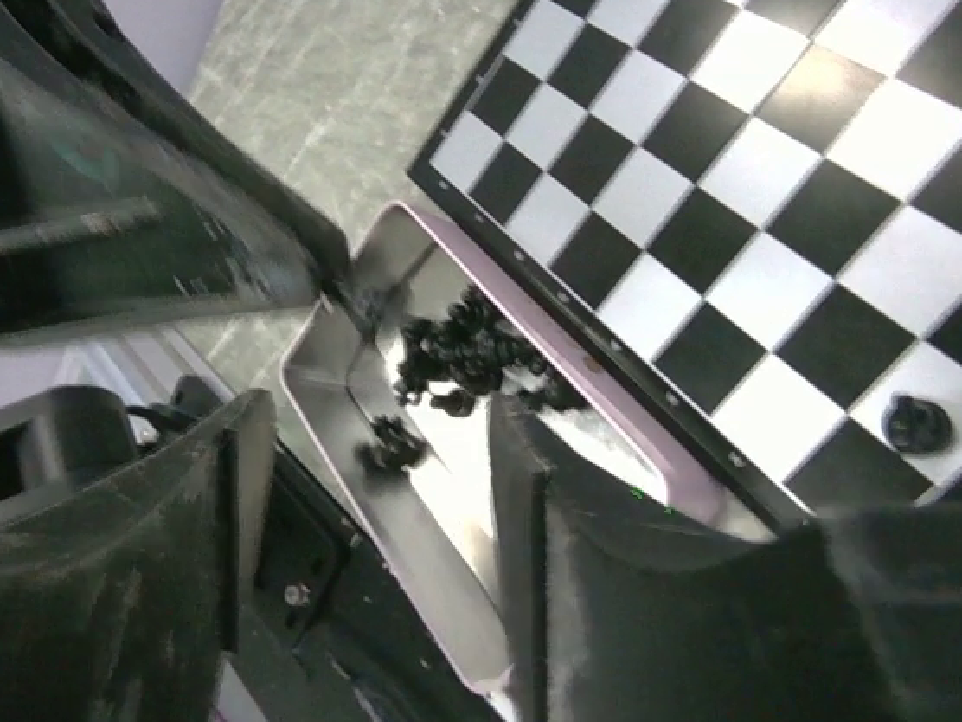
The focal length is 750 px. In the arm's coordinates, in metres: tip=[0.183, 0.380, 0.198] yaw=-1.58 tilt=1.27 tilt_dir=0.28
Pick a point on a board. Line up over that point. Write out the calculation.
Board: at (779, 146)
Where the gripper would land: (713, 469)
Gap right in the picture ≈ 0.039 m
Gap up in the picture ≈ 0.111 m
Picture right, in the arm's axes = (cos(yaw), sin(yaw)) = (cos(-1.58), sin(-1.58)) = (-0.009, -1.000)
Picture up, in the arm's axes = (-sin(yaw), cos(yaw)) = (1.000, -0.009)
Move = gap right · picture right + gap up · picture up = 0.039 · (-0.009, -1.000) + 0.111 · (1.000, -0.009) = (0.111, -0.040) m
Goal = tip + move = (0.183, 0.380) + (0.111, -0.040) = (0.294, 0.340) m
Distance to move = √(0.111² + (-0.040)²) = 0.118 m
Lined up already (within 0.02 m)? 0.118 ≥ 0.02, so no
